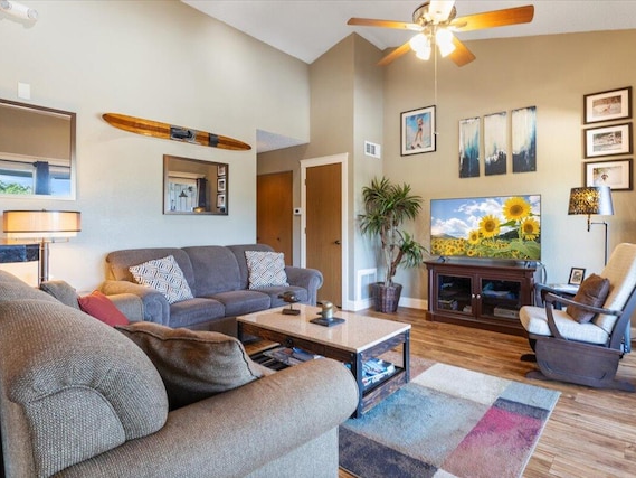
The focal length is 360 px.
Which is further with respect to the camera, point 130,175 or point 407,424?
point 130,175

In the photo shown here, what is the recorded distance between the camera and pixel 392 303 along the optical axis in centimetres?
484

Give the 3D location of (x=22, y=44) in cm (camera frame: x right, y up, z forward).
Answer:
(-242, 160, 305)

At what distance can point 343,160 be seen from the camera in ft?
16.6

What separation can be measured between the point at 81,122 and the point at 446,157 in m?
4.12

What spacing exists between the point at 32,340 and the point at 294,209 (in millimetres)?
5206

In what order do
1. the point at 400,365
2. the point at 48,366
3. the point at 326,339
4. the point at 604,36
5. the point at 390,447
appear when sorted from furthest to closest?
the point at 604,36, the point at 400,365, the point at 326,339, the point at 390,447, the point at 48,366

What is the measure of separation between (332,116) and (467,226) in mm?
2439

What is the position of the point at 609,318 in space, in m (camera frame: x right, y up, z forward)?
(2.08, -0.57, 2.46)

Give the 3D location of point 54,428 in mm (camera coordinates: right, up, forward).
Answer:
(-516, -371, 726)

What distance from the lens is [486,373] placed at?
2765 millimetres

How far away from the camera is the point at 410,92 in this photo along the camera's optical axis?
5.10 m

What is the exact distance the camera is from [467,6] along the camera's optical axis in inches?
140

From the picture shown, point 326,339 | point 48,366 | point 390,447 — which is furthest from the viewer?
point 326,339

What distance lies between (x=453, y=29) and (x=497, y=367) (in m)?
2.65

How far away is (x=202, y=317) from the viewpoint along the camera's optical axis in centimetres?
322

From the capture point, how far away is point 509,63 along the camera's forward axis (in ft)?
13.8

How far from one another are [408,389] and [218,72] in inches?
159

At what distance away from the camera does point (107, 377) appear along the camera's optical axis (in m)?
0.79

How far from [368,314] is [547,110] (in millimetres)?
3240

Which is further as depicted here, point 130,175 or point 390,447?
point 130,175

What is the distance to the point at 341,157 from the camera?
5.06 meters

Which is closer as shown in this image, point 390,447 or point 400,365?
point 390,447
